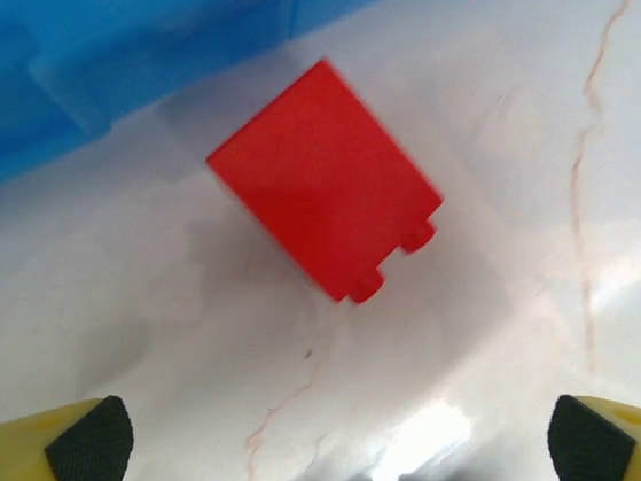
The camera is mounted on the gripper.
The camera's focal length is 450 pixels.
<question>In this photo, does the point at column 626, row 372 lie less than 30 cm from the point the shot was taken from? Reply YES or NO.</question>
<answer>YES.</answer>
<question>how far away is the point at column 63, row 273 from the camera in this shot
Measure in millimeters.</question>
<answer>111 mm.</answer>
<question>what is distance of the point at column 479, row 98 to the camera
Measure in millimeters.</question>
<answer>128 mm.</answer>
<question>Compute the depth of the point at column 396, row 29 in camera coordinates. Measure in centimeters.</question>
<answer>12.4 cm.</answer>
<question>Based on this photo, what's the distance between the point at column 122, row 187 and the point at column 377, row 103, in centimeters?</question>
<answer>7.0 cm.</answer>
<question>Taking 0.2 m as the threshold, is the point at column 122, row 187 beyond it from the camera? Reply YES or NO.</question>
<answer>NO.</answer>
